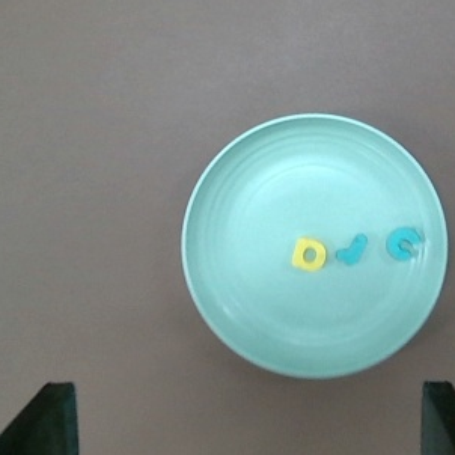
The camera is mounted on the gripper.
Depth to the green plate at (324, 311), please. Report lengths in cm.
approx. 45.0 centimetres
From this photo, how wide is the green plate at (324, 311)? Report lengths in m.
approx. 0.194 metres
